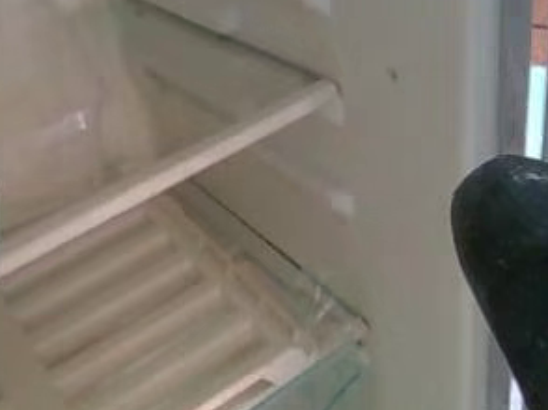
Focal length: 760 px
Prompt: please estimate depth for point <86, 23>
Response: 54.1 centimeters

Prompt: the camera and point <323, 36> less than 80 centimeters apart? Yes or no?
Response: Yes

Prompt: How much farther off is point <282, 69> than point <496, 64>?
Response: 11.7 centimeters

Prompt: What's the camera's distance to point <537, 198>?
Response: 9.1 centimeters

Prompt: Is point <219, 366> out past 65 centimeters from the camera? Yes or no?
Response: No

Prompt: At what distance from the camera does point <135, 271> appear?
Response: 51.6 centimeters

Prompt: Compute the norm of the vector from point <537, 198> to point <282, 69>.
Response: 32.5 centimeters

